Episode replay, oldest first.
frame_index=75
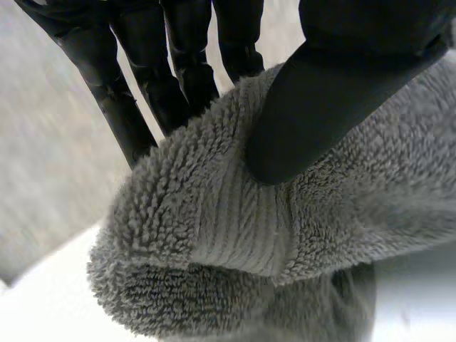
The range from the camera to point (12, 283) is 53.4 centimetres.
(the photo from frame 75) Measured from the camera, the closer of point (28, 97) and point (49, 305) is point (49, 305).
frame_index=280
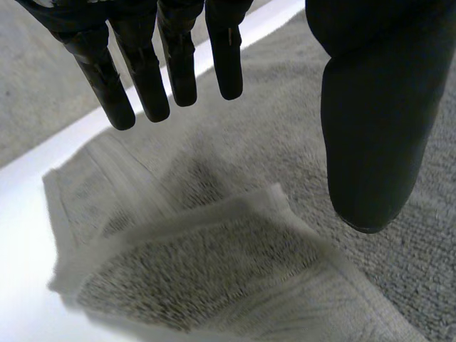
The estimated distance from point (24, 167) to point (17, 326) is 35.0 centimetres.
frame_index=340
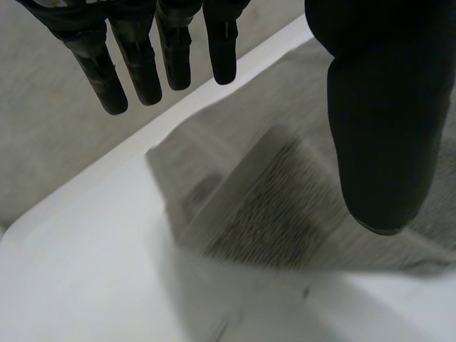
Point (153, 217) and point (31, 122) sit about 43.2 centimetres from each other.
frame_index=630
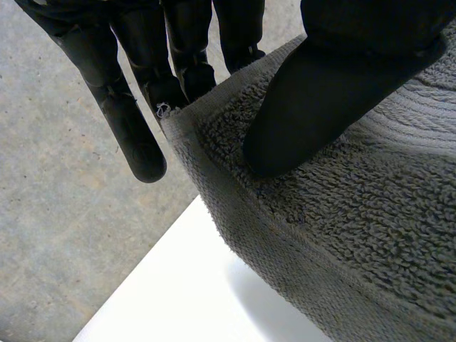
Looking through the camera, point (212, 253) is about 28.3 centimetres away.
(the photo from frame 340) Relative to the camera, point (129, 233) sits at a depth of 31.3 centimetres.
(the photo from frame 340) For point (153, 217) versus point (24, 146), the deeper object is point (24, 146).
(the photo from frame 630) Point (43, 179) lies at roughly 42.4 centimetres from the camera.
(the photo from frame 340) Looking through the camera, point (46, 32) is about 53.9 centimetres away.
